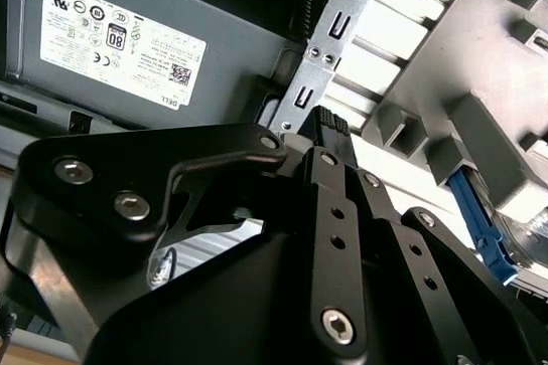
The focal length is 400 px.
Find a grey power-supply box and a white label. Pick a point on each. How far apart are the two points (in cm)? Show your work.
Grey power-supply box: pixel (144, 25), depth: about 19.0 cm
White label: pixel (95, 38), depth: about 19.4 cm
Offset across the image: about 2.7 cm
Depth offset = 19.4 - 19.0 = 0.4 cm
Total distance = sqrt(offset across the image^2 + depth offset^2) = sqrt(2.7^2 + 0.4^2) = 2.7 cm
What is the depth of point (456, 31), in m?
0.334
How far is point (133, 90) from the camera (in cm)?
20.9
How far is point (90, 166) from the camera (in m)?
0.076
